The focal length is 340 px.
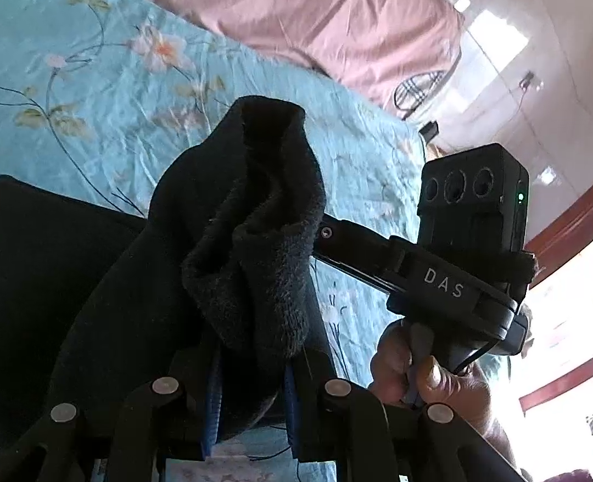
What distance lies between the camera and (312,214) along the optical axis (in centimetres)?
9.2

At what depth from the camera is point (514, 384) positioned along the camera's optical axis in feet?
1.47

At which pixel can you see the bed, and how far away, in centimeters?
(39, 48), 27.0 centimeters

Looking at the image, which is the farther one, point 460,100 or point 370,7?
point 460,100

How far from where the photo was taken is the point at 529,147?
1.47m

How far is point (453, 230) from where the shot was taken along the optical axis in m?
0.19

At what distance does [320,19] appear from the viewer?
0.56 meters

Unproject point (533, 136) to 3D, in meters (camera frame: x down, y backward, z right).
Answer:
(-0.538, -1.429, 1.292)

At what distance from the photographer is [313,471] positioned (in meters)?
0.21

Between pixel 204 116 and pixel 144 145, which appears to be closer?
pixel 144 145

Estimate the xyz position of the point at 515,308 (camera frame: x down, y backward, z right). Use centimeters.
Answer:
(3.2, -13.8, 10.8)

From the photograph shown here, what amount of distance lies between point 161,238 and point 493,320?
14.5cm

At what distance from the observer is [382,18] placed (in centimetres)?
61.7

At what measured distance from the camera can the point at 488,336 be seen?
13.6 cm

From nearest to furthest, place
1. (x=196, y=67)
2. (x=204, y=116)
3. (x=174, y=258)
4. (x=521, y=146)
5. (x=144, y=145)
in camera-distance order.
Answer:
(x=174, y=258) < (x=144, y=145) < (x=204, y=116) < (x=196, y=67) < (x=521, y=146)

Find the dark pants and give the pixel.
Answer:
[253, 218]

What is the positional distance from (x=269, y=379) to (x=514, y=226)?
0.482 ft

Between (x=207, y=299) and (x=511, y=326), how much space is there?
0.16 m

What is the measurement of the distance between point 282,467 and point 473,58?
1304 millimetres
